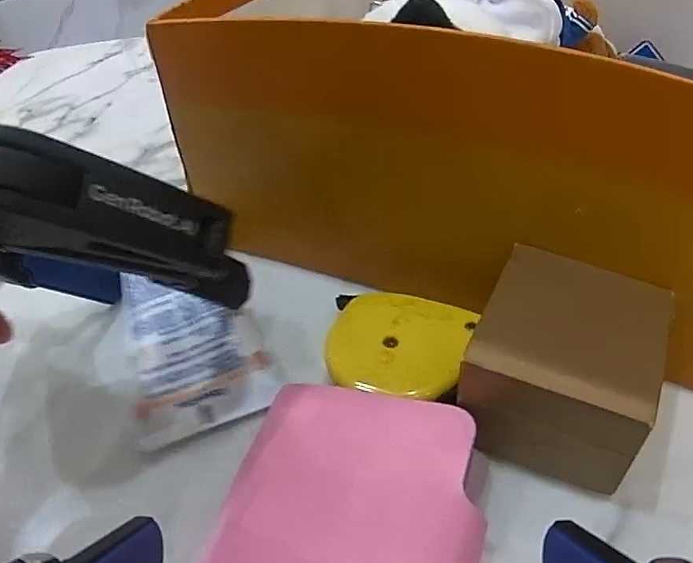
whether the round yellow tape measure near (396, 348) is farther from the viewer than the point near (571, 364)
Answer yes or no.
Yes.
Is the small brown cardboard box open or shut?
The small brown cardboard box is shut.
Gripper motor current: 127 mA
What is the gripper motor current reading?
The gripper motor current is 127 mA.
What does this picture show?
A black gripper arm reaches over a white marbled surface holding a pink object, a rounded yellow object, a brown cardboard box and a blurry printed packet, with a large orange bin behind them.
